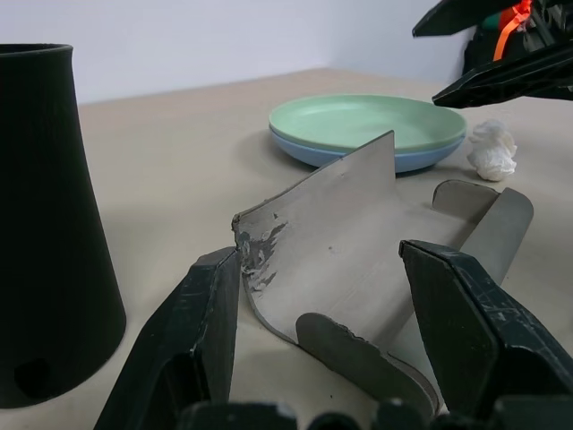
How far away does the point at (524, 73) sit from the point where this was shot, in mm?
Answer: Close to 195mm.
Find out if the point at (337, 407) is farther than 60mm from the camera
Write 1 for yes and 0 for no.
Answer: 1
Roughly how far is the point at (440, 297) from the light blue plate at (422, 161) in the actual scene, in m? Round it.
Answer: My estimate is 0.23m.
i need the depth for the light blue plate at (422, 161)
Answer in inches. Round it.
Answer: The light blue plate at (422, 161) sits about 11in away.
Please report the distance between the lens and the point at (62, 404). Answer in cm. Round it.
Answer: That's 13cm.
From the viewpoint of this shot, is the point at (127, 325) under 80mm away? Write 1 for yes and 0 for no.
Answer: 0
